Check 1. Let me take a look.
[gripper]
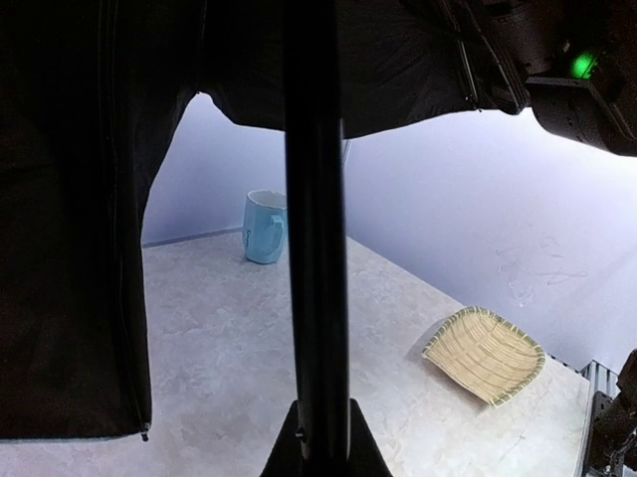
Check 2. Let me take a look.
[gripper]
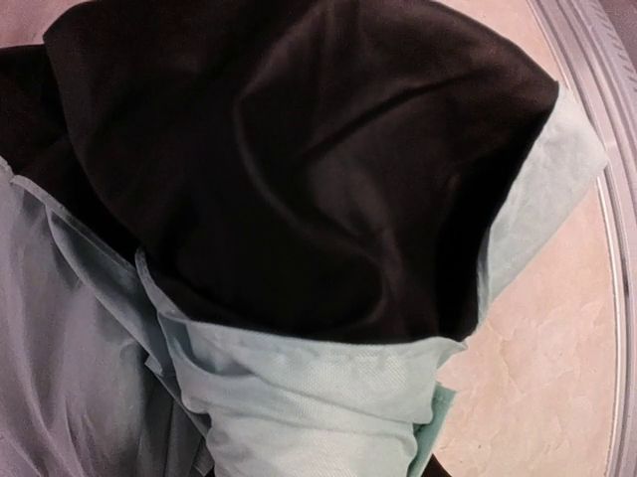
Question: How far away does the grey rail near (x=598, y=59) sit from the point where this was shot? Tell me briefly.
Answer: 170mm or so.

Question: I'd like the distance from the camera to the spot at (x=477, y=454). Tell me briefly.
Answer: The camera is 108mm from the spot at (x=477, y=454).

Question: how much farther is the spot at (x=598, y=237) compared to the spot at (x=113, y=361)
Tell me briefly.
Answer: Approximately 60mm.

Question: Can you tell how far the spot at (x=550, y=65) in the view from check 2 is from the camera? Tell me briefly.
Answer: Looks like 155mm.

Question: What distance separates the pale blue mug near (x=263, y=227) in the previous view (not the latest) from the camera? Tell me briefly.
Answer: Looks like 565mm.

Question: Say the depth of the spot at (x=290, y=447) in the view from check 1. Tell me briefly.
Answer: Maybe 69mm.

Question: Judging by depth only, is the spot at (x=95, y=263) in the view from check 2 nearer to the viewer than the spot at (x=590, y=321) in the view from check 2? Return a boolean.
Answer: True

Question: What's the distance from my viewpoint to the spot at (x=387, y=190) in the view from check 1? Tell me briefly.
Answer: About 789mm.

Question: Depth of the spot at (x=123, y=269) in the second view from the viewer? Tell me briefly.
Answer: 82mm or so.

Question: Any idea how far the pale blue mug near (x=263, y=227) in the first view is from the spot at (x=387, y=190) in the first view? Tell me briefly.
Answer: It comes to 346mm.

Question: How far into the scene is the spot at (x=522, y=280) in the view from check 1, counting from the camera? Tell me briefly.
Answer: About 617mm.

